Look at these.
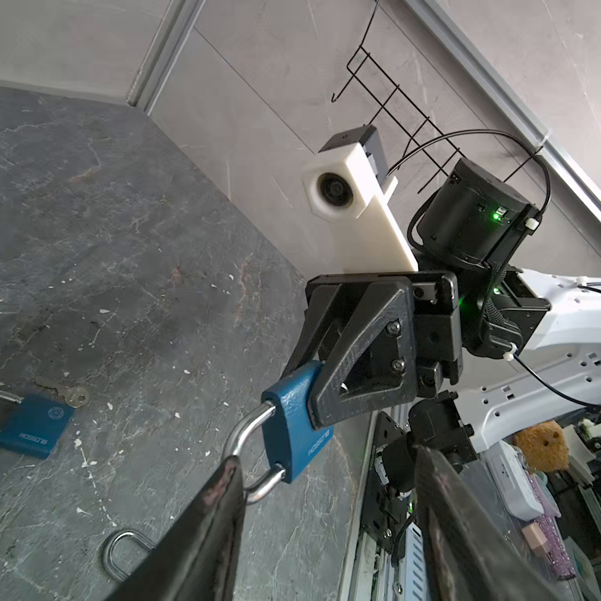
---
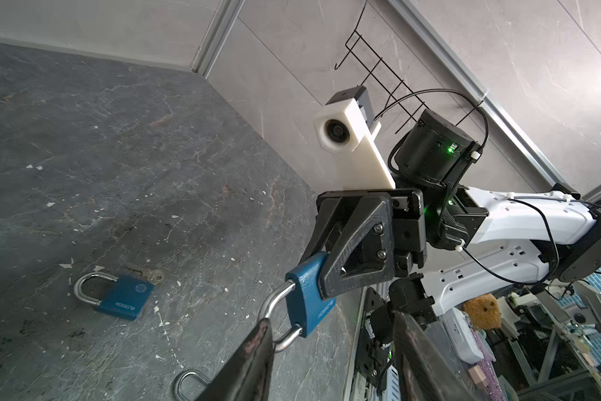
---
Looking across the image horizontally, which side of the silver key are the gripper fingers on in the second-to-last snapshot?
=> Right
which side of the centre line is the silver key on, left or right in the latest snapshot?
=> Left
